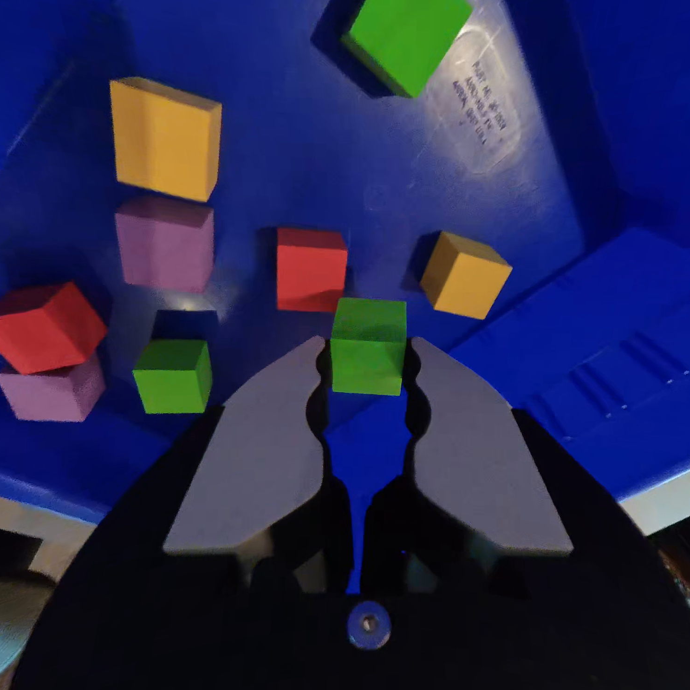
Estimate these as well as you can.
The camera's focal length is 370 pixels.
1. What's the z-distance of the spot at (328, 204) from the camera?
0.155 m
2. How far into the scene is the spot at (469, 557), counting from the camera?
0.063 m
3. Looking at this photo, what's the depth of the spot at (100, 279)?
0.163 m
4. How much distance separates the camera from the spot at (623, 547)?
0.059 m
